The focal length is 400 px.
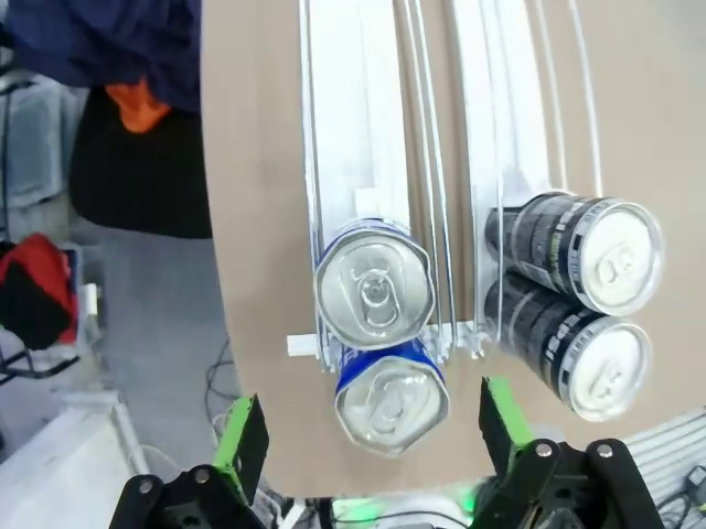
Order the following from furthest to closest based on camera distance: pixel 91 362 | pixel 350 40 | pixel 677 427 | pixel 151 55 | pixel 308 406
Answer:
pixel 91 362, pixel 151 55, pixel 677 427, pixel 308 406, pixel 350 40

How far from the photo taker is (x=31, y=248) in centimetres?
94.7

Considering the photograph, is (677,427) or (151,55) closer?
(677,427)

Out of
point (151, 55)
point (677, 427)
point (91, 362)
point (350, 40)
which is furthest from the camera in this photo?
point (91, 362)

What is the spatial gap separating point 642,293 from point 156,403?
1526 millimetres

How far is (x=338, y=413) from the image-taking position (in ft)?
0.57

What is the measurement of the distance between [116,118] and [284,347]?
0.76 m

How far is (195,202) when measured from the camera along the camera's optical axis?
0.78m

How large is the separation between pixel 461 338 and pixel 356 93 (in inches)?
8.23

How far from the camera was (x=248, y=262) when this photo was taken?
303 millimetres

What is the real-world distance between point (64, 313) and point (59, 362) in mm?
303

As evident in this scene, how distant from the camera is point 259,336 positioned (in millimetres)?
315

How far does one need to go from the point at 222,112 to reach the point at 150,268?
111.7 cm

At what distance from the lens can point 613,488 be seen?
7.9cm

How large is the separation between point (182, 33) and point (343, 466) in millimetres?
718

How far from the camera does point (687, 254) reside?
313mm

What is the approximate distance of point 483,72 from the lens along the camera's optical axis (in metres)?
0.28

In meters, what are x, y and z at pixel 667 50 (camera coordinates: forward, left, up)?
(0.270, -0.319, 0.245)

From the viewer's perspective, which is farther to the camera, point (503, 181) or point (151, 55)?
point (151, 55)

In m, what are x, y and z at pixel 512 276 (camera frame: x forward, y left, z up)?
(0.278, -0.111, 0.007)

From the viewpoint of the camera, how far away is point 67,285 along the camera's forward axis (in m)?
1.04

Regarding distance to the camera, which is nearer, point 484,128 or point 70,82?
point 484,128

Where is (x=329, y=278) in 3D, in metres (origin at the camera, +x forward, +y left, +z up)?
(0.161, 0.013, 0.003)
